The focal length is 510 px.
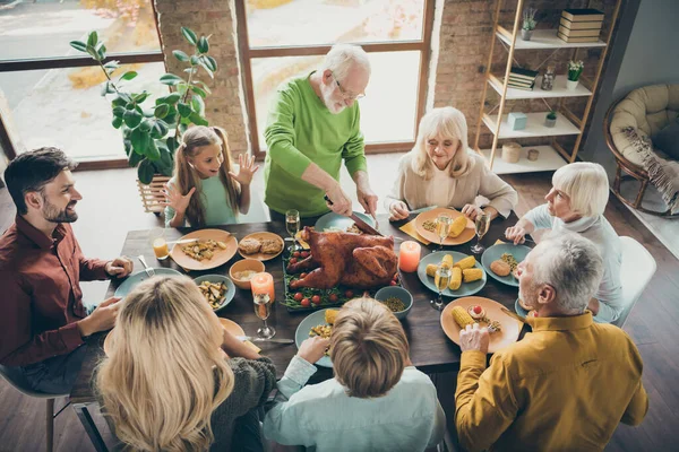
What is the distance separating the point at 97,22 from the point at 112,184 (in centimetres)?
143

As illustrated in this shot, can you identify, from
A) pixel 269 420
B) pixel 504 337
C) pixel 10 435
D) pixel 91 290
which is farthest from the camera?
pixel 91 290

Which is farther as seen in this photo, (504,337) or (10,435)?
(10,435)

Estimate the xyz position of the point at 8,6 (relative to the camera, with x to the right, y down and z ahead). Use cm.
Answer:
(-278, -185, 425)

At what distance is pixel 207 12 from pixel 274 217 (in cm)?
216

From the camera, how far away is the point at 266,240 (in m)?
2.49

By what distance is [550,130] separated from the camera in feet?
15.0

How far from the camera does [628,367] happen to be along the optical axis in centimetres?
164

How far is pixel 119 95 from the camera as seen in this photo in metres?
3.52

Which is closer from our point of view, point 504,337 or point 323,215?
point 504,337

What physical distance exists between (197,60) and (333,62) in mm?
1690

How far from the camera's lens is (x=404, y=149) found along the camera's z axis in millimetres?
5262

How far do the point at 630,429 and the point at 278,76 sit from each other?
3.82 metres

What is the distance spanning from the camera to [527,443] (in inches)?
68.1

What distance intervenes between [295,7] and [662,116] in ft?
11.2

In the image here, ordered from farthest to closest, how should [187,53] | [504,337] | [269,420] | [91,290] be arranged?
[187,53], [91,290], [504,337], [269,420]

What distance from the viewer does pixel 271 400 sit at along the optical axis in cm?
179

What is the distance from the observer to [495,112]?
192 inches

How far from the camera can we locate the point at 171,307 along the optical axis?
146 centimetres

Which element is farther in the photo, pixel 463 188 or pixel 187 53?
pixel 187 53

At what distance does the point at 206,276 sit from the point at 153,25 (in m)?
3.02

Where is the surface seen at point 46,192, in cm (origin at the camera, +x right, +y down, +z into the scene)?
(-123, -14, 213)

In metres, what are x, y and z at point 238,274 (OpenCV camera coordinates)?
(-0.45, 0.22, 2.27)
